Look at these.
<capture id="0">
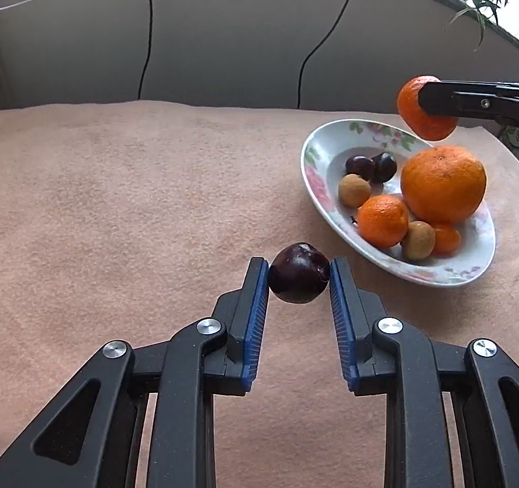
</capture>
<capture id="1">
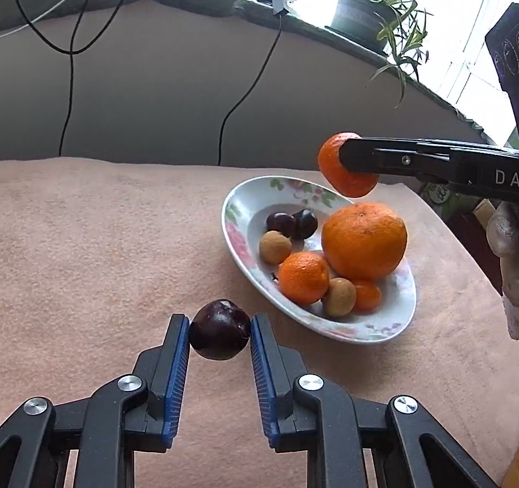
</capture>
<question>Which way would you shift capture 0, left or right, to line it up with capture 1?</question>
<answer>left</answer>
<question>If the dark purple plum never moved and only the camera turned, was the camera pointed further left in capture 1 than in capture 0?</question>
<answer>no</answer>
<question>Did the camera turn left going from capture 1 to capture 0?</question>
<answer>yes</answer>
